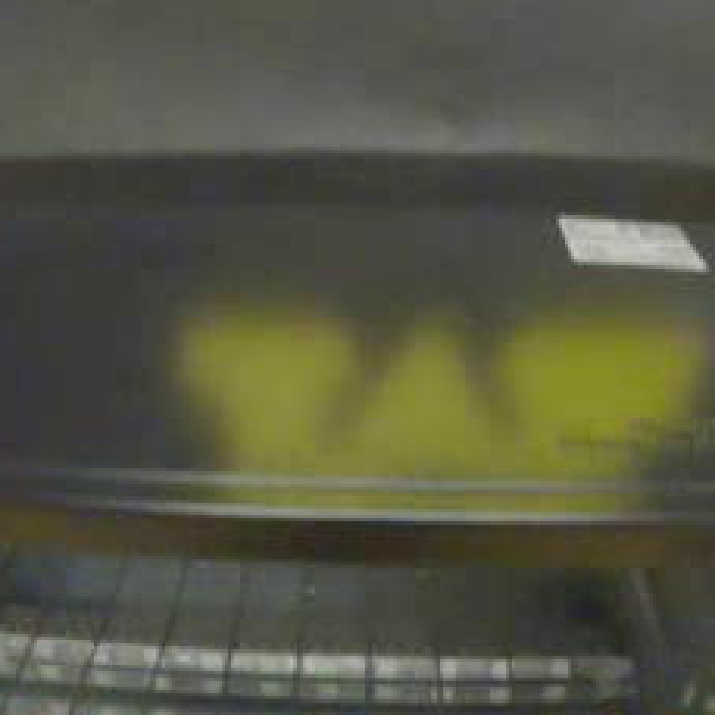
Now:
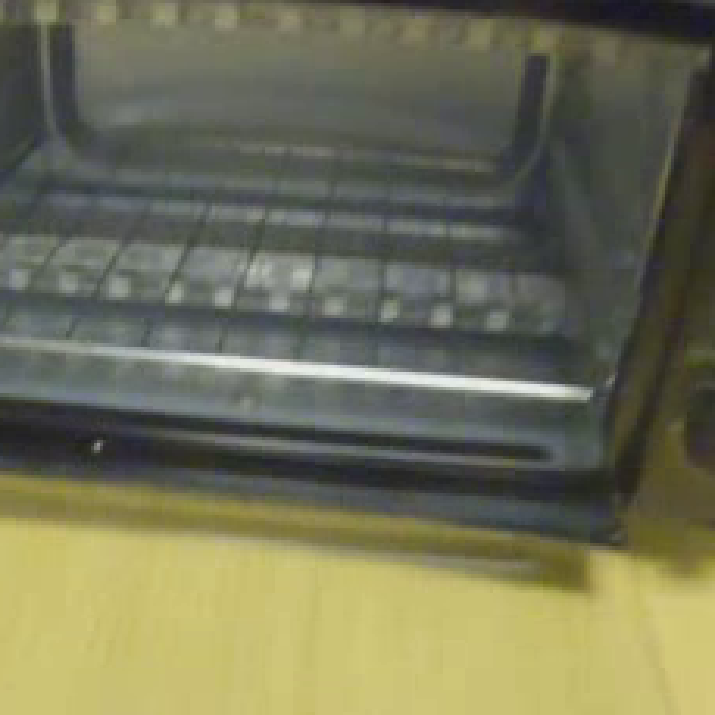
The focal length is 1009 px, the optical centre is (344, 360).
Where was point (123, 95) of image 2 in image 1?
hidden
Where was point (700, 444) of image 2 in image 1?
out of view
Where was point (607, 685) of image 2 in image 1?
out of view
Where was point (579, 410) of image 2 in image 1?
out of view
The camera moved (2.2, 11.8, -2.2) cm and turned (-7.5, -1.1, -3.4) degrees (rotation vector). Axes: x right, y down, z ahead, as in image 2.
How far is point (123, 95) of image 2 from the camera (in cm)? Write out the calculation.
In image 1: hidden, so can't triangulate
Estimated depth: about 48.0 cm
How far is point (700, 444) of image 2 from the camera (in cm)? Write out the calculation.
In image 1: out of view, so can't triangulate
Estimated depth: about 28.1 cm
